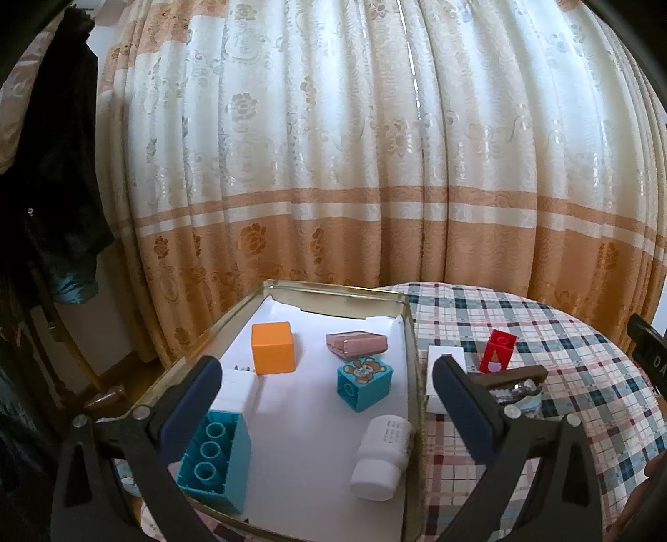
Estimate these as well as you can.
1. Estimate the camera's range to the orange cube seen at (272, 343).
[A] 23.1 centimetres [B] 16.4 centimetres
[A]
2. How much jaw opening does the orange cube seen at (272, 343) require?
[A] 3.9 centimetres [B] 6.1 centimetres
[A]
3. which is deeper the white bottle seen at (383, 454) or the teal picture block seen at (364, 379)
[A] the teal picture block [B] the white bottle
[A]
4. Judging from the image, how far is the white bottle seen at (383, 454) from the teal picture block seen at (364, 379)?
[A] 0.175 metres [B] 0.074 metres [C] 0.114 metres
[B]
